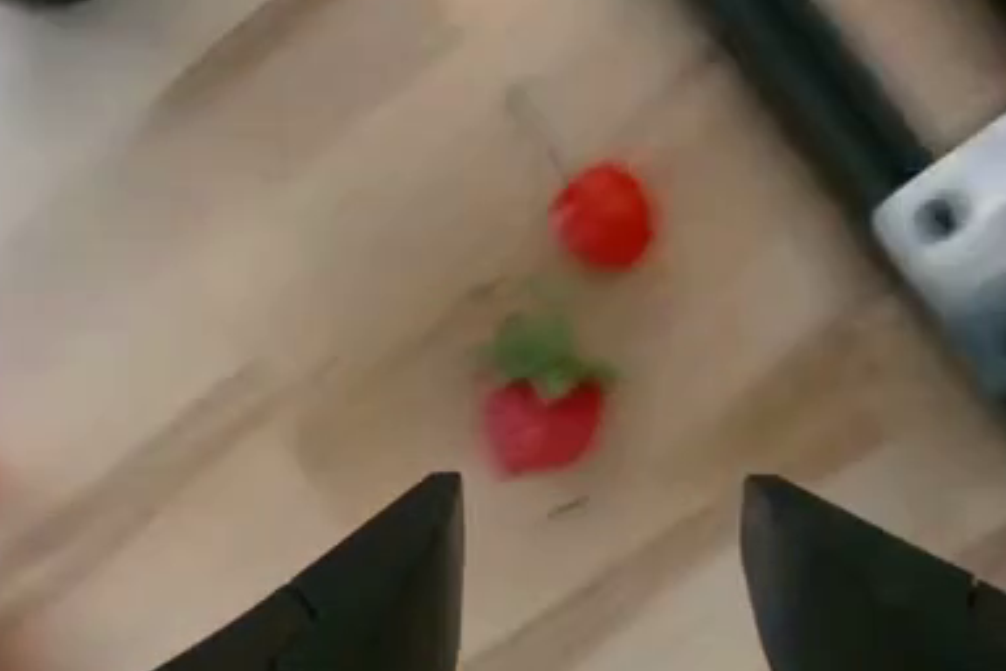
The width across the strawberry @ (543, 407) works out to 2.7 centimeters.
At full length, the strawberry @ (543, 407) measures close to 3.9 centimeters.
The camera's distance to the strawberry @ (543, 407) comes out to 20.8 centimeters.
